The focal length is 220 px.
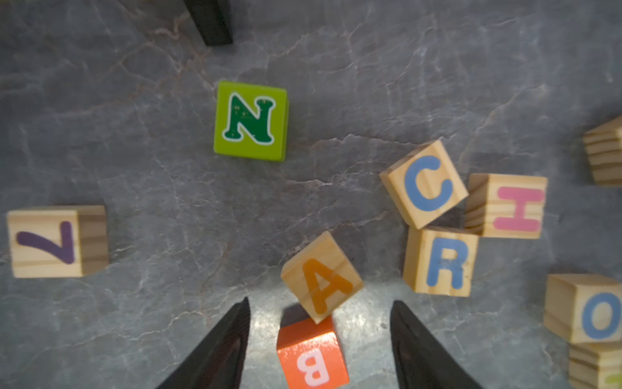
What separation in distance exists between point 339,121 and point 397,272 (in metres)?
0.083

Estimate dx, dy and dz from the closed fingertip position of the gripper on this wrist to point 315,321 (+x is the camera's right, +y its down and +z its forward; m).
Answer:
(0.002, 0.009, 0.011)

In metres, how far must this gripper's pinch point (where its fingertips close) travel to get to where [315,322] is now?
0.014

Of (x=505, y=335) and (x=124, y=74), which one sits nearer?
(x=124, y=74)

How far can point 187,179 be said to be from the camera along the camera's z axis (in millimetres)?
111

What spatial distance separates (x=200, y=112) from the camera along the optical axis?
10.9 centimetres

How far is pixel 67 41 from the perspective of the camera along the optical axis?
0.338 ft

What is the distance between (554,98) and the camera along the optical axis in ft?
0.384

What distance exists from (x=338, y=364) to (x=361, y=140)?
106 millimetres

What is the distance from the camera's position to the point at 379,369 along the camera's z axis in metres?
0.124

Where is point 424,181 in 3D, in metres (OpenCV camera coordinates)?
(0.053, -0.005, 0.103)

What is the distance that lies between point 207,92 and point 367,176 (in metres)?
0.090

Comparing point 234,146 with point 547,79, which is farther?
point 547,79

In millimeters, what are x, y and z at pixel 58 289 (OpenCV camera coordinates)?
(-131, 47, 112)

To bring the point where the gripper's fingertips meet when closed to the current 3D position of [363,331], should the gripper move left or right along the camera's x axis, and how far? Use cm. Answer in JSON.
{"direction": "right", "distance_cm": 2.9}

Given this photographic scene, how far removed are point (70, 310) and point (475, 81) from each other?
0.240 m

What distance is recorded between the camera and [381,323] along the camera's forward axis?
122 millimetres

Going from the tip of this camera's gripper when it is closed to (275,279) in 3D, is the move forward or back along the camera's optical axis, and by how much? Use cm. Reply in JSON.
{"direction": "forward", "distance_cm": 2.2}

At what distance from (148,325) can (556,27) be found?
26.1 cm

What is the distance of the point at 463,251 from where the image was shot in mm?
107

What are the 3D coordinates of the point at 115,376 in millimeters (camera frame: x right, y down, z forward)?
(-106, 93, 117)

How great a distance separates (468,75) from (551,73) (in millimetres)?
46

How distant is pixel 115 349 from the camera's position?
0.116 meters

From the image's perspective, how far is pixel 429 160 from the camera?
10.2 centimetres
